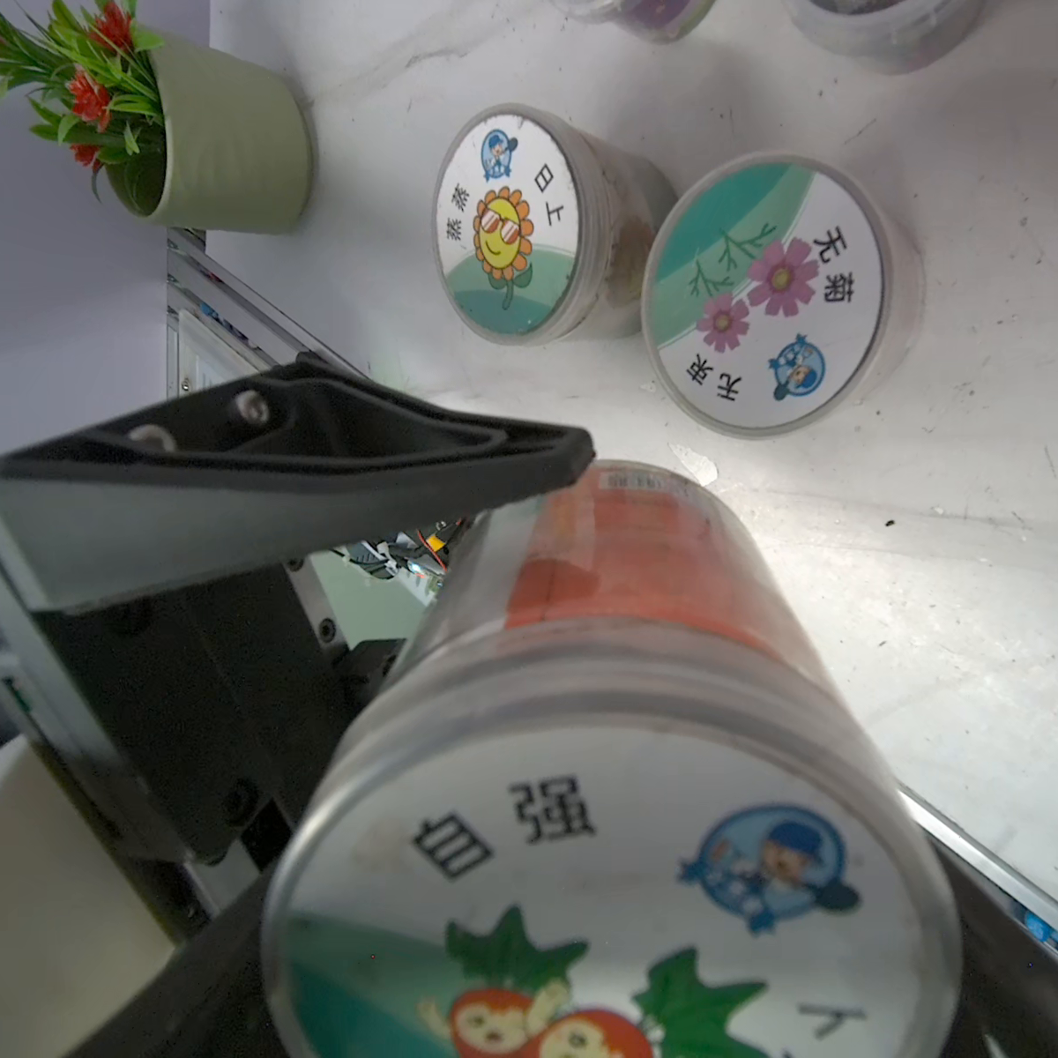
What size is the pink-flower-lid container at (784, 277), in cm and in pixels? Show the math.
Physical size ≈ 8.4 cm
Opposite edges: (680, 201), (864, 394)
Apparent size = √((864 − 680)² + (394 − 201)²) = 267 px
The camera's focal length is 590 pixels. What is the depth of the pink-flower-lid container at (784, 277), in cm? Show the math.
Distance = focal length × physical size / apparent size = 590 × 8.4 / 267 = 18.6 cm
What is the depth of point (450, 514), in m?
0.09
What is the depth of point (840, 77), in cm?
23.8
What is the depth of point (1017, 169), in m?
0.22
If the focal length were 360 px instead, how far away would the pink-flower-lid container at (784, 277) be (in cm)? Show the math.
Distance = focal length × physical size / apparent size = 360 × 8.4 / 267 = 11.3 cm
